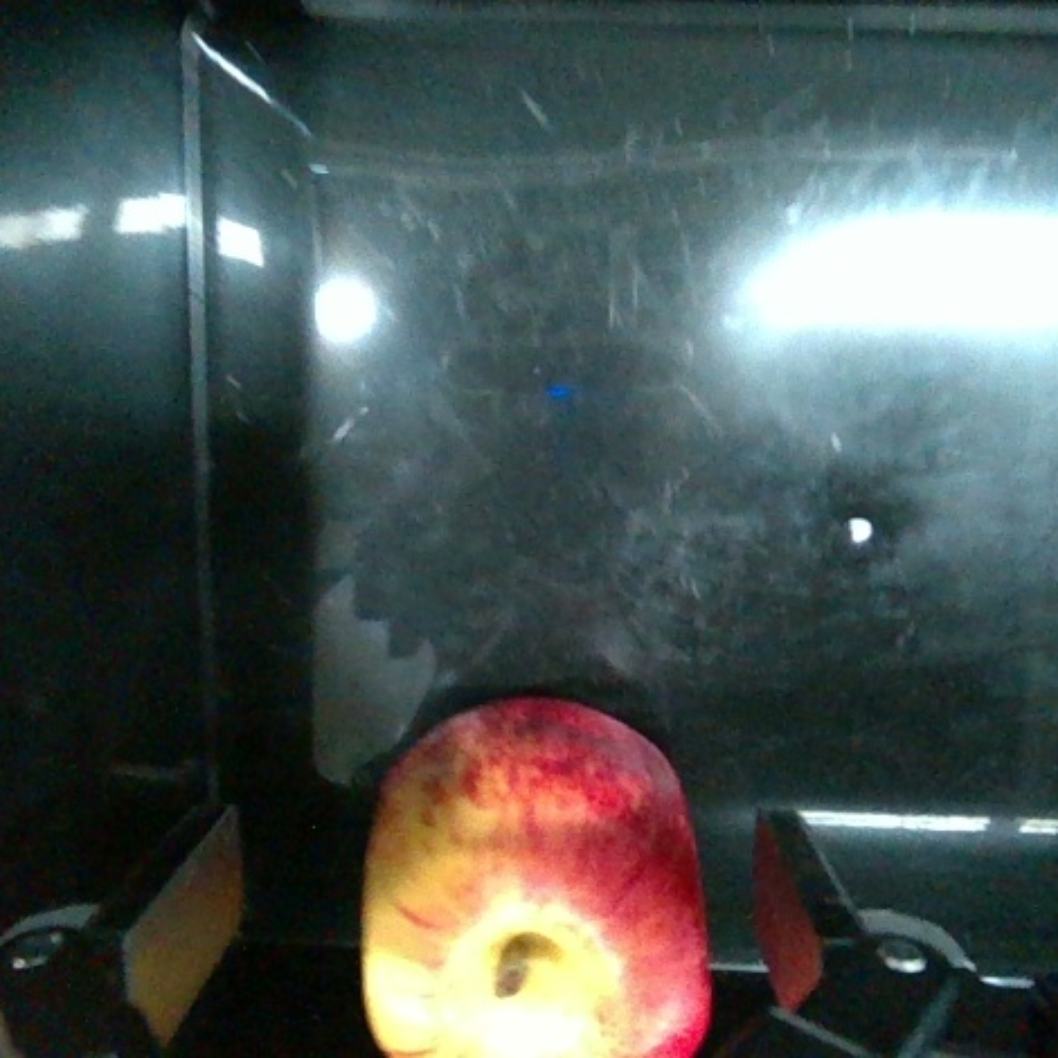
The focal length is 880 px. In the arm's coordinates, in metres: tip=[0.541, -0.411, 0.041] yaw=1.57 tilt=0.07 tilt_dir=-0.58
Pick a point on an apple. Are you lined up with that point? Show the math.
Apple: pixel (532, 921)
Where the gripper would land: (497, 857)
Offset right in the image: about 0.008 m
Offset up in the image: about 0.002 m
Image right, in the arm's axes = (cos(yaw), sin(yaw)) = (cos(1.57), sin(1.57)) = (0.001, 1.000)
Image up, in the arm's axes = (-sin(yaw), cos(yaw)) = (-1.000, 0.001)
Move = offset right * image right + offset up * image up = 0.008 * (0.001, 1.000) + 0.002 * (-1.000, 0.001) = (-0.002, 0.008) m
Target = tip + move = (0.541, -0.411) + (-0.002, 0.008) = (0.539, -0.403) m
Distance to move = sqrt((-0.002)^2 + 0.008^2) = 0.008 m
Lined up (within 0.02 m)? 0.008 < 0.02, so yes
